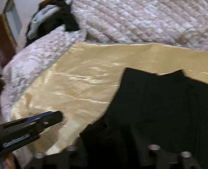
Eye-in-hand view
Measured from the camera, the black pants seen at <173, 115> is 122 mm away.
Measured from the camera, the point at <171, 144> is 95 mm away.
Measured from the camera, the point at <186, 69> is 206 mm away.
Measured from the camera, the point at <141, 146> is 73 mm away.
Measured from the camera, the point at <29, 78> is 347 mm away.
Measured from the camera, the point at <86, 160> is 67 mm away.
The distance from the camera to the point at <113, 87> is 231 mm.
